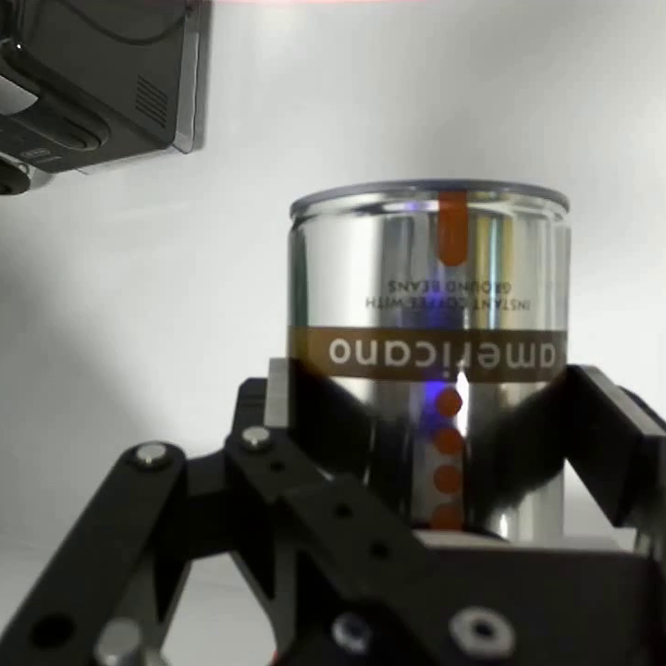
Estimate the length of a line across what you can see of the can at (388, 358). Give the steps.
Real span ≈ 6.6 cm
Edge pixels: (289, 356), (565, 362)
Apparent span = √((565 - 289)² + (362 - 356)²) = 276 px
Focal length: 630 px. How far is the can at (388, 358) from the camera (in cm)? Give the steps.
Depth = focal length · real span / apparent span = 630 · 6.6 / 276 = 15.1 cm
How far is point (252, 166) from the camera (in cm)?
69.8
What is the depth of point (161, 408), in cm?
71.0
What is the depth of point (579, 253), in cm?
52.0
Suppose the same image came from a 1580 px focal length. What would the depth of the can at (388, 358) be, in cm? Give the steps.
Depth = focal length · real span / apparent span = 1580 · 6.6 / 276 = 37.8 cm
